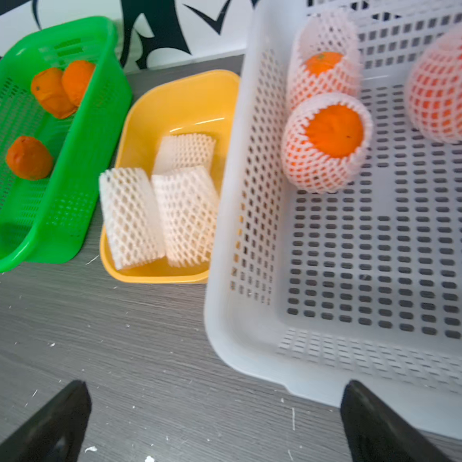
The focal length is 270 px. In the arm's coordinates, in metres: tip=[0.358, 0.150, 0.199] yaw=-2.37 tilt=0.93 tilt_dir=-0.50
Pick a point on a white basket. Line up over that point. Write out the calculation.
White basket: at (264, 363)
Where the gripper would land: (268, 381)
Gap right in the image ≈ -0.002 m
Gap up in the image ≈ 0.010 m
Image right, in the arm's axes = (cos(yaw), sin(yaw)) = (cos(-2.37), sin(-2.37)) = (-0.717, -0.697)
Image up, in the arm's axes = (-sin(yaw), cos(yaw)) = (0.697, -0.717)
Move = gap right × image right + gap up × image up = -0.002 × (-0.717, -0.697) + 0.010 × (0.697, -0.717) = (0.008, -0.006) m
Target = tip + move = (0.358, 0.150) + (0.008, -0.006) = (0.366, 0.144) m
Length of the move = √(0.008² + (-0.006)²) = 0.010 m
Lined up already (within 0.02 m)? 0.010 < 0.02, so yes
